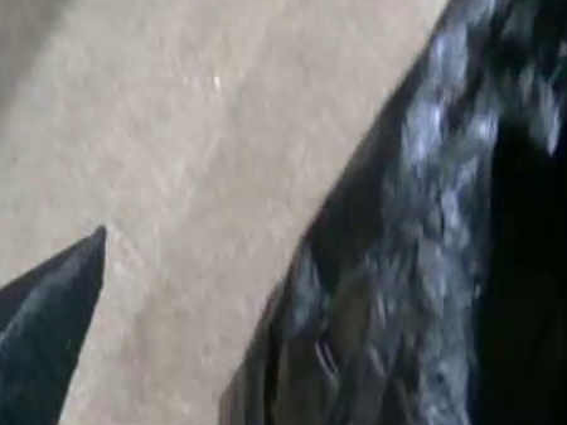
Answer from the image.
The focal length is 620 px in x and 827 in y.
[request] How far is the point at (263, 17) from the point at (154, 387)? Give it in centimetres. Digits only.
[reply] 24.4
[request] how far away is the point at (117, 278) from the camera in this shot
Give it in centimetres. Digits only.
[reply] 41.3
[request] What distance separates the point at (263, 17) from the camera? Give it in centimetres. Digits only.
[reply] 50.8
[request] Please tell me whether the point at (296, 104) or the point at (154, 387) is farther from the camera.
[reply] point at (296, 104)
[request] Can you tell how far the point at (90, 397) is from the camera? Give it in centimetres. Digits only.
[reply] 38.4
[request] From the camera's viewpoint, is the point at (211, 46) closer in than the point at (32, 199)?
[reply] No
